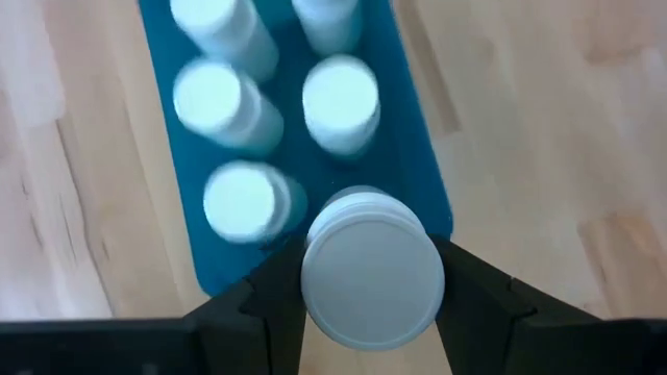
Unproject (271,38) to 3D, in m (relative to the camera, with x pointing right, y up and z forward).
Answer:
(-0.042, 0.099, 0.218)

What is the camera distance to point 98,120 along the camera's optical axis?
24.7cm

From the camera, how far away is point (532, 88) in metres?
0.217

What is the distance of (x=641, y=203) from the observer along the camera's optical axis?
0.678 ft

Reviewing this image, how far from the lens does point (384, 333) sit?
0.273ft

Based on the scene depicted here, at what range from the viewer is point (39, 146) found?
25.0 cm

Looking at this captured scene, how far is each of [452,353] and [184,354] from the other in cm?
7.0

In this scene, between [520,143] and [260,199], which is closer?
[260,199]

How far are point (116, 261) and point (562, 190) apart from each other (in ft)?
1.005

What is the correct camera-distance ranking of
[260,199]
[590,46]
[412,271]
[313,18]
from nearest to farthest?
[412,271] < [260,199] < [313,18] < [590,46]

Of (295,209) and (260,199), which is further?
(295,209)

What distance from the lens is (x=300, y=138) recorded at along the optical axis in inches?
9.10

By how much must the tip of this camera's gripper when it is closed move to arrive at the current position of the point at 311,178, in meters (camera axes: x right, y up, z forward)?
(-0.027, 0.027, 0.119)

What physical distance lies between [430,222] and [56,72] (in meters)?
0.292

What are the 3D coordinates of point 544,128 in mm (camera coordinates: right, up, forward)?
(134, 40, 215)

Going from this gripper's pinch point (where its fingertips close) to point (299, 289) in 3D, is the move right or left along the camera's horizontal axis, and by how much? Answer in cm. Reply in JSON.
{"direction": "left", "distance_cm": 1.9}

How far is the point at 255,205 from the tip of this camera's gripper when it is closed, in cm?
6.9

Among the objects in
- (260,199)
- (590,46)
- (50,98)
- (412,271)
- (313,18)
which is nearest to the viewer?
(412,271)

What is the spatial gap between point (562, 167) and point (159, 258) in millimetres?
276

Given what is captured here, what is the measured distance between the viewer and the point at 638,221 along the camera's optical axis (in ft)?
0.677

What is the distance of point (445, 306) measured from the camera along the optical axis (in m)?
0.087

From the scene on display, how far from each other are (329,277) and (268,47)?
17.2cm

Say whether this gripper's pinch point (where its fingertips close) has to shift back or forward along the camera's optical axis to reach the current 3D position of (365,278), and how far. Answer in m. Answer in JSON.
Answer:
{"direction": "back", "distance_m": 0.027}

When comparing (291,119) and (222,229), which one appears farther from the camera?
(291,119)

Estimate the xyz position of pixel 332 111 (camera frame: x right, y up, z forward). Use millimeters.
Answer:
(-2, 37, 156)

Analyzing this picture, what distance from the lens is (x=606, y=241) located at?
208mm

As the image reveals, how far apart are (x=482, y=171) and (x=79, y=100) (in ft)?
0.960
